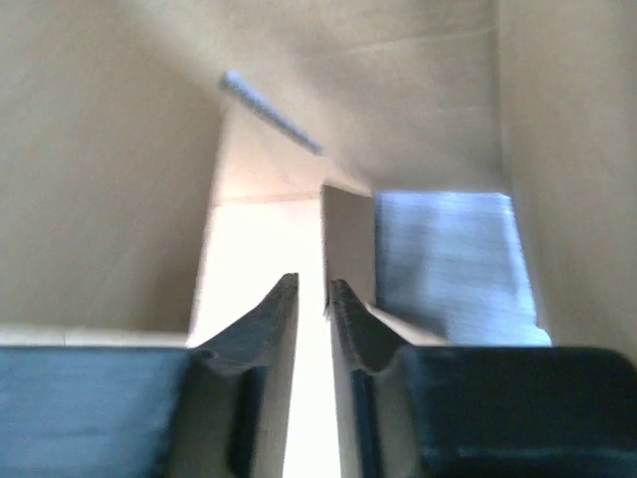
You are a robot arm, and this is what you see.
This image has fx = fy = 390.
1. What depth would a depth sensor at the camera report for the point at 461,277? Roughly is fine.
roughly 0.19m
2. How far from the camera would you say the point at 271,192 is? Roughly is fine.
roughly 0.24m
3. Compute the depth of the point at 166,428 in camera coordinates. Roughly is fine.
roughly 0.03m
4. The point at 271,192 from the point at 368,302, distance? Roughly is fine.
roughly 0.09m
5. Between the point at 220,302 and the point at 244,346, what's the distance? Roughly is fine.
roughly 0.17m
